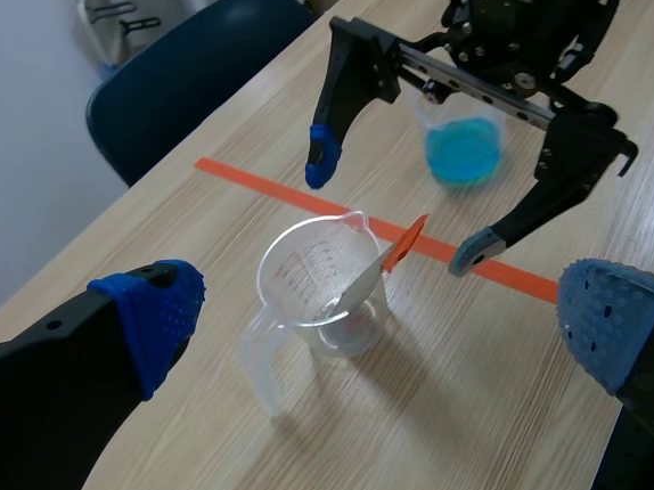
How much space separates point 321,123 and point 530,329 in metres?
0.221

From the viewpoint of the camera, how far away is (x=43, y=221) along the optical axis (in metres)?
1.376

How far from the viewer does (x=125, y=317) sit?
0.292ft

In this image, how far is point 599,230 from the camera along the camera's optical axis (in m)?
0.370

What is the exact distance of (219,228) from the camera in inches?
20.32

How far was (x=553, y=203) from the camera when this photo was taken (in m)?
0.216

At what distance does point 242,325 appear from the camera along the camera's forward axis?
0.421m

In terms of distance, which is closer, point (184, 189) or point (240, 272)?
point (240, 272)

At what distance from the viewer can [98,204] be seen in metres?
1.649

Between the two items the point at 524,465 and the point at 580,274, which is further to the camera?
the point at 524,465

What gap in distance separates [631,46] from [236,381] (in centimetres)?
56.5

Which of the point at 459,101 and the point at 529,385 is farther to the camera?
the point at 459,101

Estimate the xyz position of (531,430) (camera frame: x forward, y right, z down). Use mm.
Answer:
(292, 138, 125)

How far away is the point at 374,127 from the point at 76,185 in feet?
4.440

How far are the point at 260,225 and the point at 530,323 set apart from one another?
11.54 inches

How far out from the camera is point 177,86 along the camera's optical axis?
2.404 ft

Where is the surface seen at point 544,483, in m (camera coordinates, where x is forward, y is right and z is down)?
(0.270, 0.137, 0.151)
